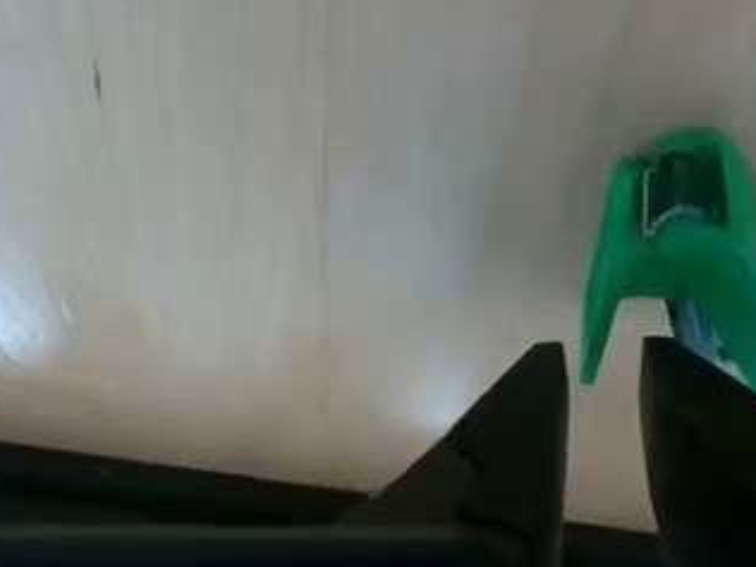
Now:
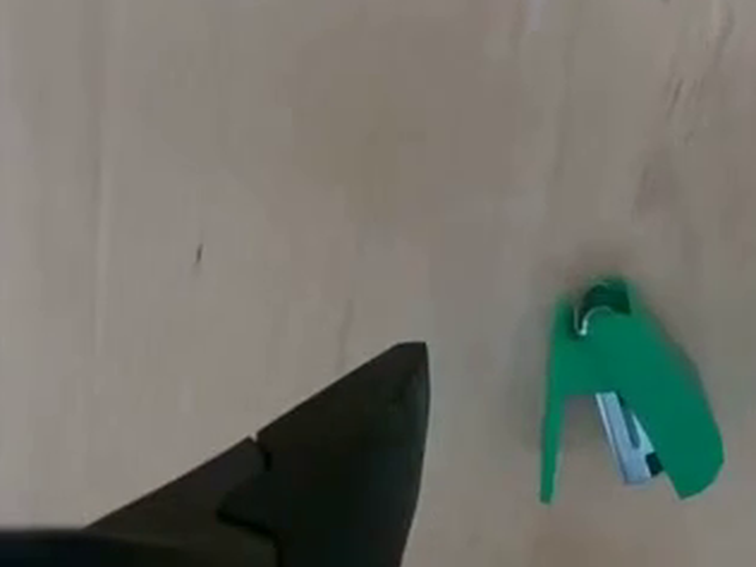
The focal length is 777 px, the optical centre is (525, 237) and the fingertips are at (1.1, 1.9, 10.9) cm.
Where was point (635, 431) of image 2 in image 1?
[708, 334]
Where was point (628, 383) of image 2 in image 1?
[703, 299]
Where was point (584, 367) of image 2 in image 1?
[651, 272]
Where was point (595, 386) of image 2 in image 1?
[663, 292]
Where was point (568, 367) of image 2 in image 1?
[629, 263]
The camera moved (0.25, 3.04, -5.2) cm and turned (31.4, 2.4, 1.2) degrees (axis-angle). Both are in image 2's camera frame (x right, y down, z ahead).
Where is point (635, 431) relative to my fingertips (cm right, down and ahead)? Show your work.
Same point in image 1: (708, 334)
Lens distortion: small
Without the rotation = (708, 334) rotated by (-31.4, -2.4, -1.2) degrees = (724, 846)
Parallax in y = 846 - 431 = 415 px
Pixels from centre = 846 - 237 = 609 px
Depth = (focal length * move down - pixels from centre * move ahead) / parallax = (777 * 3.04 - 609 * (-5.2)) / 415 = (2362.08 - (-3166.8)) / 415 = 5528.88 / 415 = 13.3 cm
Right of the camera = (x - centre x) * depth / focal length = (635 - 525) * 13.3 / 777 = 1.9 cm
Down from the camera = (y - centre y) * depth / focal length = (431 - 237) * 13.3 / 777 = 3.3 cm
Offset = (right, down, depth) - fingertips = (1.9, 3.3, 13.3) - (1.1, 1.9, 10.9) = (0.8, 1.4, 2.4) cm
Between the fingers? no
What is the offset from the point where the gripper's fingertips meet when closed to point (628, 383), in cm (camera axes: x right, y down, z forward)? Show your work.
Same point in image 1: (703, 299)
Lens distortion: small
Without the rotation = (703, 299) rotated by (-31.4, -2.4, -1.2) degrees = (711, 792)
Parallax in y = 792 - 383 = 409 px
Pixels from centre = 792 - 237 = 555 px
Depth = (focal length * move down - pixels from centre * move ahead) / parallax = (777 * 3.04 - 555 * (-5.2)) / 409 = (2362.08 - (-2886)) / 409 = 5248.08 / 409 = 12.8 cm
Right of the camera = (x - centre x) * depth / focal length = (628 - 525) * 12.8 / 777 = 1.7 cm
Down from the camera = (y - centre y) * depth / focal length = (383 - 237) * 12.8 / 777 = 2.4 cm
Offset = (right, down, depth) - fingertips = (1.7, 2.4, 12.8) - (1.1, 1.9, 10.9) = (0.6, 0.5, 1.9) cm
Between the fingers? no
